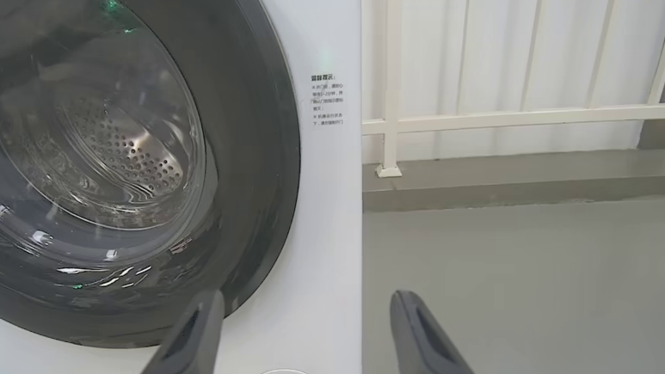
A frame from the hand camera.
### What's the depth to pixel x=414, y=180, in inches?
50.4 in

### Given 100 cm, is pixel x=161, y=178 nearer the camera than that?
Yes

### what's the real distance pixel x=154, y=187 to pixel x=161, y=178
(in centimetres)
1.4 cm

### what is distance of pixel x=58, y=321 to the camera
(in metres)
0.451 m

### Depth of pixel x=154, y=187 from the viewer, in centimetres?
47.0 cm

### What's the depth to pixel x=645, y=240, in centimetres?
102.7 cm

